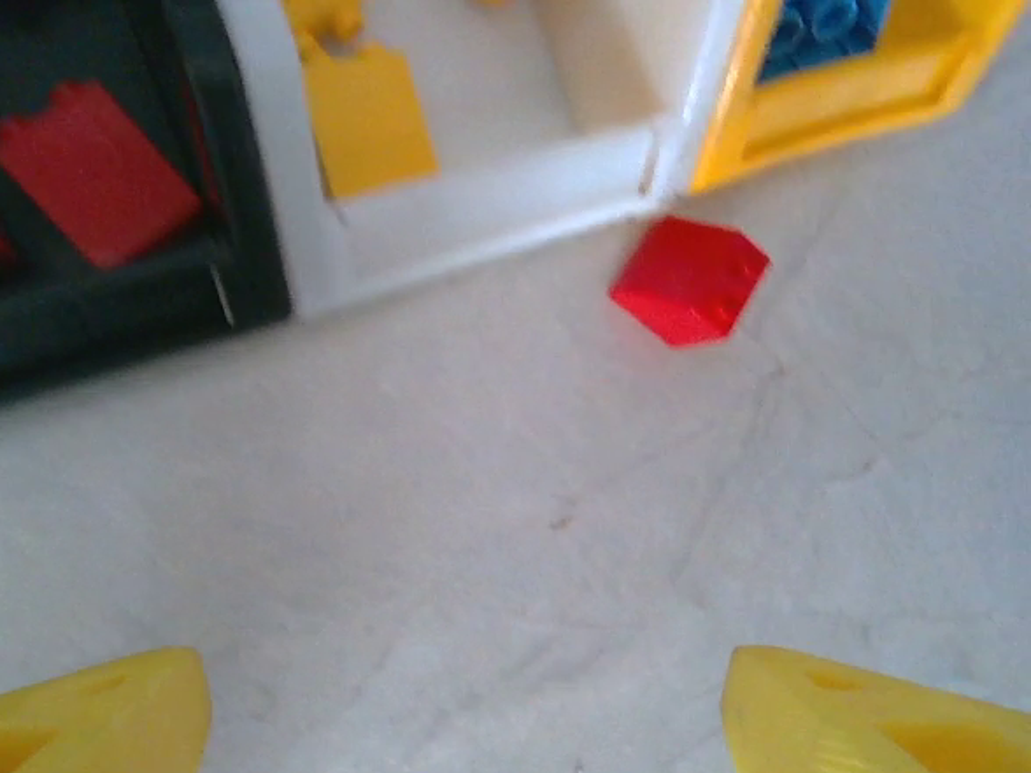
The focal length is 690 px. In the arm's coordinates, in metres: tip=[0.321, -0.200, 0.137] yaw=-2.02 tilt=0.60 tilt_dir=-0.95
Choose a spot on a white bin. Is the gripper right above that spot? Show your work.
White bin: pixel (488, 191)
Where the gripper would land: (339, 564)
Gap right in the picture ≈ 0.030 m
Gap up in the picture ≈ 0.098 m
Picture right, in the arm's axes = (cos(yaw), sin(yaw)) = (cos(-2.02), sin(-2.02)) = (-0.434, -0.901)
Picture up, in the arm's axes = (-sin(yaw), cos(yaw)) = (0.901, -0.434)
Move = gap right × picture right + gap up × picture up = 0.030 × (-0.434, -0.901) + 0.098 × (0.901, -0.434) = (0.075, -0.070) m
New position = tip + move = (0.321, -0.200) + (0.075, -0.070) = (0.396, -0.270) m
Length of the move = √(0.075² + (-0.070)²) = 0.103 m
Lined up (within 0.02 m)? 0.103 ≥ 0.02, so no
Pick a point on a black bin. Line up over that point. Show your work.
Black bin: pixel (83, 333)
Where the gripper would land: (339, 564)
Gap right in the picture ≈ -0.063 m
Gap up in the picture ≈ 0.059 m
Picture right, in the arm's axes = (cos(yaw), sin(yaw)) = (cos(-2.02), sin(-2.02)) = (-0.434, -0.901)
Picture up, in the arm's axes = (-sin(yaw), cos(yaw)) = (0.901, -0.434)
Move = gap right × picture right + gap up × picture up = -0.063 × (-0.434, -0.901) + 0.059 × (0.901, -0.434) = (0.081, 0.031) m
New position = tip + move = (0.321, -0.200) + (0.081, 0.031) = (0.402, -0.169) m
Length of the move = √(0.081² + 0.031²) = 0.087 m
Lined up already (within 0.02 m)? 0.087 ≥ 0.02, so no
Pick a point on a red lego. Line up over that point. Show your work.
Red lego: pixel (693, 281)
Where the gripper would land: (339, 564)
Gap right in the picture ≈ 0.104 m
Gap up in the picture ≈ 0.086 m
Picture right, in the arm's axes = (cos(yaw), sin(yaw)) = (cos(-2.02), sin(-2.02)) = (-0.434, -0.901)
Picture up, in the arm's axes = (-sin(yaw), cos(yaw)) = (0.901, -0.434)
Move = gap right × picture right + gap up × picture up = 0.104 × (-0.434, -0.901) + 0.086 × (0.901, -0.434) = (0.032, -0.131) m
New position = tip + move = (0.321, -0.200) + (0.032, -0.131) = (0.353, -0.331) m
Length of the move = √(0.032² + (-0.131)²) = 0.135 m
Lined up already (within 0.02 m)? 0.135 ≥ 0.02, so no
